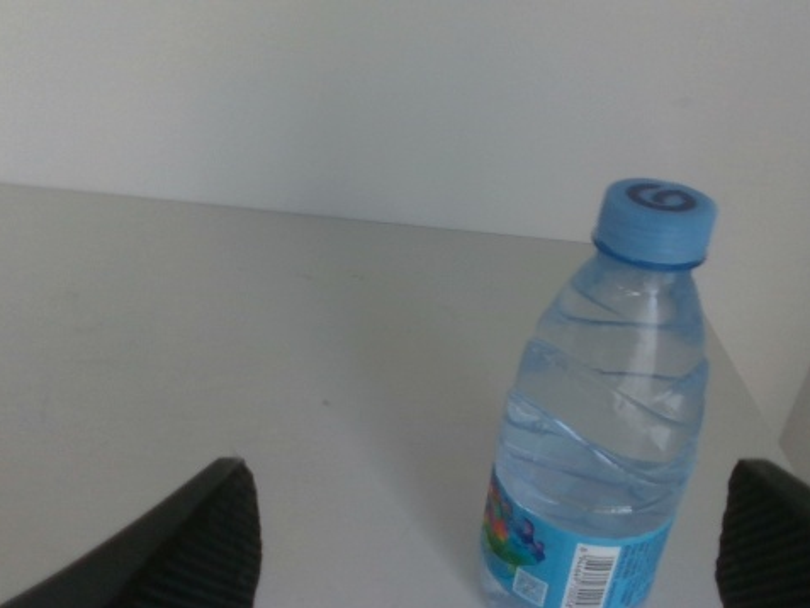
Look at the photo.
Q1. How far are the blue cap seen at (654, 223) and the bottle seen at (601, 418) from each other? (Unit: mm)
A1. 65 millimetres

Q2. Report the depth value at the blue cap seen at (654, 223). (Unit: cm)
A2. 20.8 centimetres

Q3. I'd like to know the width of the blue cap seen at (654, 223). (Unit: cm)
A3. 3.0 centimetres

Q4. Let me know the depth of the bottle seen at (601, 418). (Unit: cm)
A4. 23.8 centimetres

